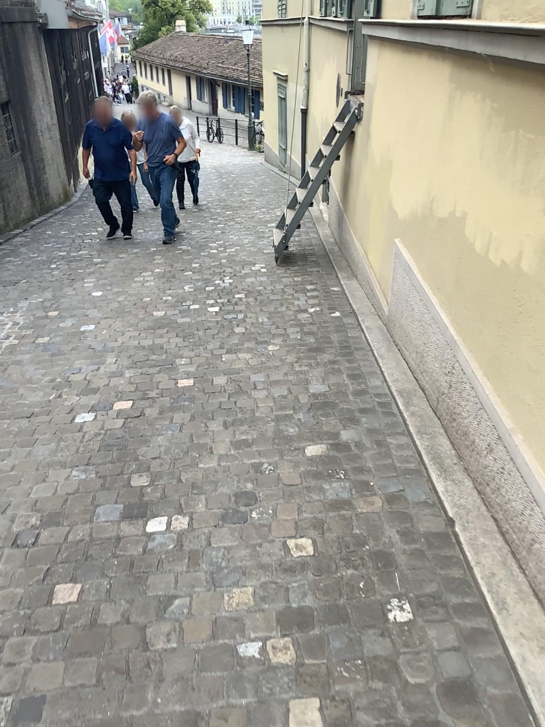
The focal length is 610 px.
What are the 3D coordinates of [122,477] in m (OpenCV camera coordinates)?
(-0.63, 0.51, 2.54)

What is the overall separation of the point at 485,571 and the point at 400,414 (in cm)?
107

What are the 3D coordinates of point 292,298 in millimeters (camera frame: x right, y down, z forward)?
(165, -450, 4754)

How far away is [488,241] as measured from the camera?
6.95ft

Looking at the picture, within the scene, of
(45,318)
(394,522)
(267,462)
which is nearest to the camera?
(394,522)

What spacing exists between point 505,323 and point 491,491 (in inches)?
21.8

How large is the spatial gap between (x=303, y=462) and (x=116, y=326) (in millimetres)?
2217

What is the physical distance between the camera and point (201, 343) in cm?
390

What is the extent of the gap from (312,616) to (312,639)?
0.08 metres

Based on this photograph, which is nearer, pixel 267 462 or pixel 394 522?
pixel 394 522

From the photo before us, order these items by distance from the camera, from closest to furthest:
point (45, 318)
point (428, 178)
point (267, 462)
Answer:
point (267, 462) < point (428, 178) < point (45, 318)

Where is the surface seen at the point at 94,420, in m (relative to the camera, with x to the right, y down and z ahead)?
(-0.88, 0.32, 3.02)

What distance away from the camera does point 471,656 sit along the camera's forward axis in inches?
64.6

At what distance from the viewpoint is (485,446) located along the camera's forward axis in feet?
6.70

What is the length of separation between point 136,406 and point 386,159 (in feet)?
7.36

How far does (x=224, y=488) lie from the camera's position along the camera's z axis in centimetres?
244

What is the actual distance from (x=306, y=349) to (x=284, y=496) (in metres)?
1.51

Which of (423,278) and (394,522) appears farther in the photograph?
(423,278)

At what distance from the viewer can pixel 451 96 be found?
8.23 ft

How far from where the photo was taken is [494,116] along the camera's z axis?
6.74ft

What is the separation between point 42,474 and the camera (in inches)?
102

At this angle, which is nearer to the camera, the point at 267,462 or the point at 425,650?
the point at 425,650

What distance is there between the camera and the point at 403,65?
3.38m
